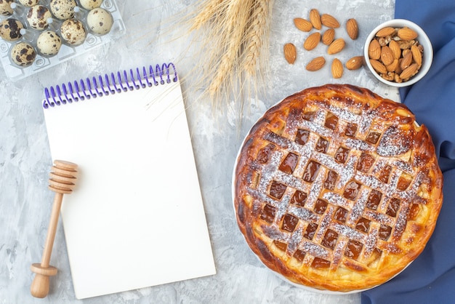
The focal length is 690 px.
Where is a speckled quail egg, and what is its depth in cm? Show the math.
Pixel: (99, 21)
Opposite edges: (91, 9), (107, 32)
Size in the image = sqrt((107 - 91)**2 + (32 - 9)**2) = 28 px
Actual size ~ 3.0 cm
Distance = focal length * actual size / size in the image = 690 * 3.0 / 28 = 73.9 cm
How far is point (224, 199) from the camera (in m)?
0.761
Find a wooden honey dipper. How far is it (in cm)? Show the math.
Pixel: (60, 188)
Opposite edges: (37, 297), (66, 161)
Size in the image = sqrt((66 - 37)**2 + (297 - 161)**2) = 139 px
Actual size ~ 14.8 cm
Distance = focal length * actual size / size in the image = 690 * 14.8 / 139 = 73.5 cm
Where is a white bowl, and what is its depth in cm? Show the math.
Pixel: (419, 38)
Opposite edges: (369, 33), (430, 65)
Size in the image = sqrt((430 - 369)**2 + (65 - 33)**2) = 69 px
Actual size ~ 7.3 cm
Distance = focal length * actual size / size in the image = 690 * 7.3 / 69 = 73.0 cm
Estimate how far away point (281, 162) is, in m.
0.698
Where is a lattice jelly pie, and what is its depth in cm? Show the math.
Pixel: (338, 188)
Opposite edges: (233, 192), (441, 185)
Size in the image = sqrt((441 - 233)**2 + (192 - 185)**2) = 208 px
Actual size ~ 21.1 cm
Distance = focal length * actual size / size in the image = 690 * 21.1 / 208 = 70.0 cm
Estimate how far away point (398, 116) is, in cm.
69.6
